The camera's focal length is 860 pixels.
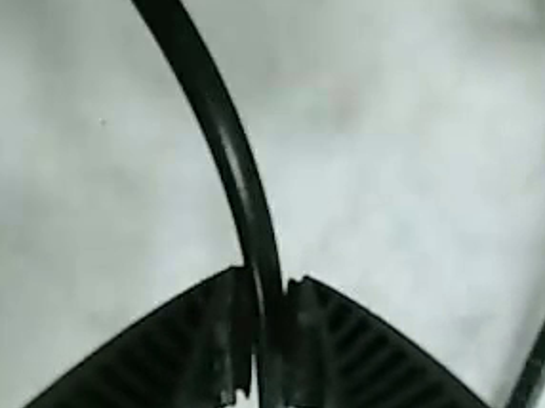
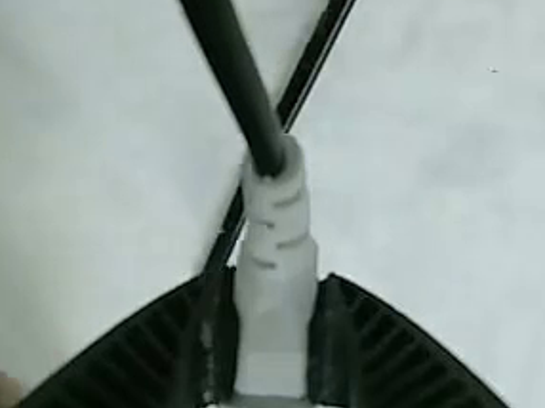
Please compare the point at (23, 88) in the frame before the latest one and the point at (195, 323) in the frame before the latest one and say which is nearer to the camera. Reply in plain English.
the point at (195, 323) in the frame before the latest one
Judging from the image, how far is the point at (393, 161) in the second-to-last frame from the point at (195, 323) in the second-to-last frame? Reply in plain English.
5.1 centimetres or so.
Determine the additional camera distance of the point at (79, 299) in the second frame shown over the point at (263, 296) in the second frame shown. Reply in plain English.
Estimated 9.9 centimetres.
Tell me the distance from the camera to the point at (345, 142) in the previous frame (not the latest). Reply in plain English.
Depth: 15.1 centimetres.
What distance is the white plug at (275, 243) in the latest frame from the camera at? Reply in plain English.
Around 12.3 centimetres.
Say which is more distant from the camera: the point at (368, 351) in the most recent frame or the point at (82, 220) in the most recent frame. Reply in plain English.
The point at (82, 220) in the most recent frame.
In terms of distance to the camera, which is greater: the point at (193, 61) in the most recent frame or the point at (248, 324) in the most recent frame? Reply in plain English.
The point at (193, 61) in the most recent frame is further.
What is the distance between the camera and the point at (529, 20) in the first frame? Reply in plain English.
Maybe 14.3 centimetres.
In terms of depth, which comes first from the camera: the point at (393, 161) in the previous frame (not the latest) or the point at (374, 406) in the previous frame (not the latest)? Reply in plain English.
It looks like the point at (374, 406) in the previous frame (not the latest) is nearer.
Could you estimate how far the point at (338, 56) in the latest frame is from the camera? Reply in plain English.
I'd say 18.8 centimetres.
